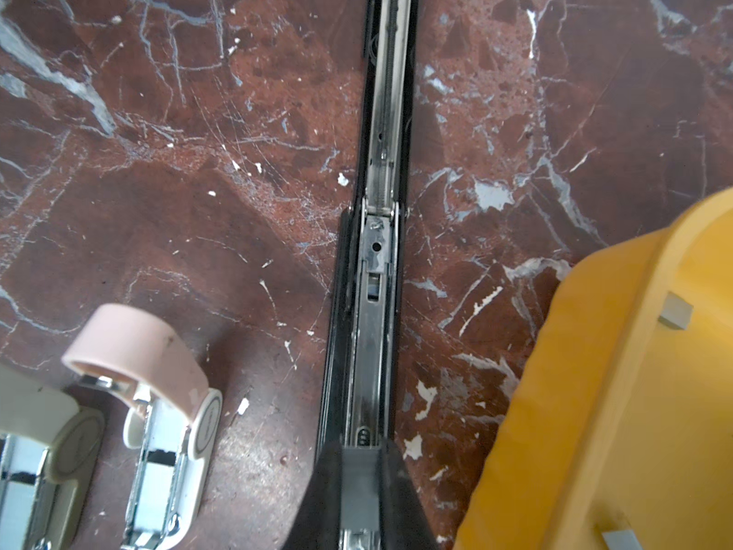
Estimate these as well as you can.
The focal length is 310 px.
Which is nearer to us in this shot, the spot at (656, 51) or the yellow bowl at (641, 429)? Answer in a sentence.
Weighing the spot at (656, 51) against the yellow bowl at (641, 429) for camera distance, the nearer is the yellow bowl at (641, 429).
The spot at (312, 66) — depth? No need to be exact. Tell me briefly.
The spot at (312, 66) sits 16 cm from the camera.
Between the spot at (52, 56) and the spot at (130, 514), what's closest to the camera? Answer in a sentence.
Comparing the spot at (52, 56) and the spot at (130, 514), the smaller distance from the camera belongs to the spot at (130, 514).
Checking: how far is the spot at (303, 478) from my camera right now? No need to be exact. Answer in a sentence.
The z-distance from the camera to the spot at (303, 478) is 14 cm.
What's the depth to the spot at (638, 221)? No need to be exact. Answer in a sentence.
The spot at (638, 221) appears at a camera distance of 17 cm.
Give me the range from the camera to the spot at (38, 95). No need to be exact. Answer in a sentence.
The z-distance from the camera to the spot at (38, 95) is 15 cm.
